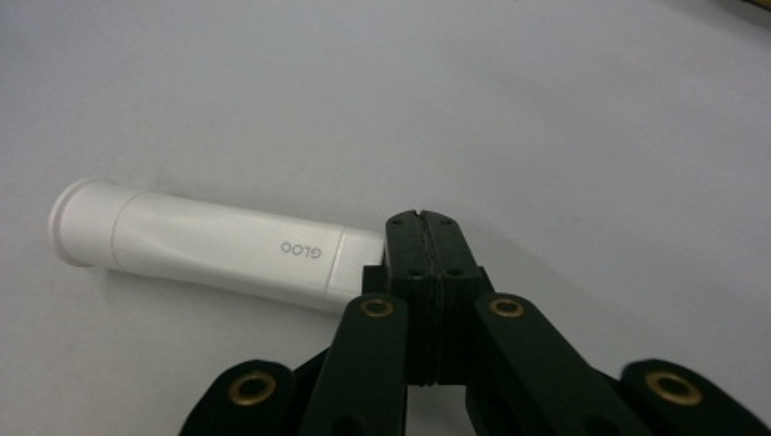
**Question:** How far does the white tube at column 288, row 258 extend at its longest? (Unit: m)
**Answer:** 0.073

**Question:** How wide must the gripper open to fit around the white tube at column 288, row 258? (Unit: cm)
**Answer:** 1.8

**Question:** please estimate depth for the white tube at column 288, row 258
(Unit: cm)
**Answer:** 8.8

